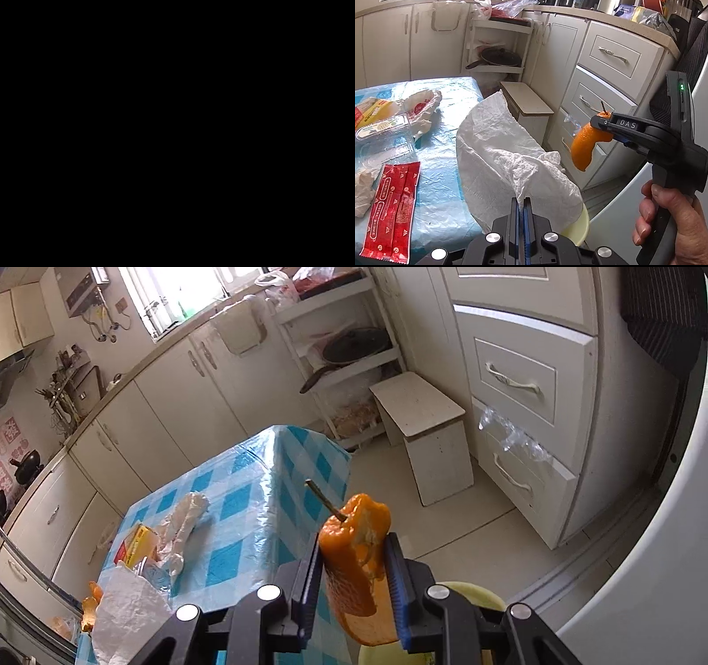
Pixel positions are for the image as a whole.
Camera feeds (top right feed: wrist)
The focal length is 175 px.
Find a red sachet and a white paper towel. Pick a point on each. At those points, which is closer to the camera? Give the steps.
Red sachet: pixel (391, 212), depth ≈ 16.7 cm
White paper towel: pixel (513, 170), depth ≈ 12.9 cm
Comparison: 12.9 < 16.7
Closer to the camera: white paper towel
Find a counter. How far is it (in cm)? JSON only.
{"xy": [439, 201], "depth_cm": 20.2}
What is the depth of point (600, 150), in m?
0.614
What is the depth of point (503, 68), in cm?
96.8
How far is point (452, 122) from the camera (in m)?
0.327
